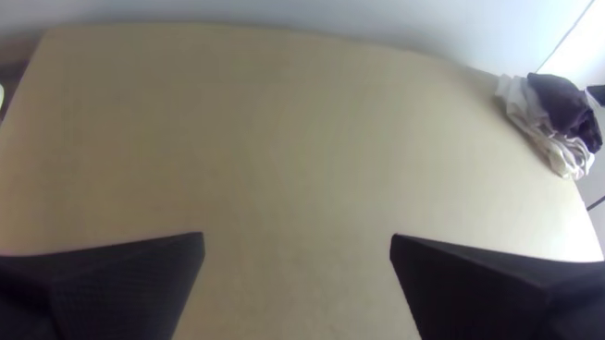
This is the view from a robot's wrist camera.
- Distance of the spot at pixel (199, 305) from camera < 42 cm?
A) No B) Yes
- B)
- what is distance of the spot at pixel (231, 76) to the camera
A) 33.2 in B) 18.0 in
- B)
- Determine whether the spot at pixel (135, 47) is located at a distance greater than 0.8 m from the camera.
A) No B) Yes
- A)
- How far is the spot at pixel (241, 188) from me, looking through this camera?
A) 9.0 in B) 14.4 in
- B)
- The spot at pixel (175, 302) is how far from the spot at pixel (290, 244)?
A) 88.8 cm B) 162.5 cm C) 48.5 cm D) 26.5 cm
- D)
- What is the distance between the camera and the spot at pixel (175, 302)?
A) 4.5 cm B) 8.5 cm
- B)
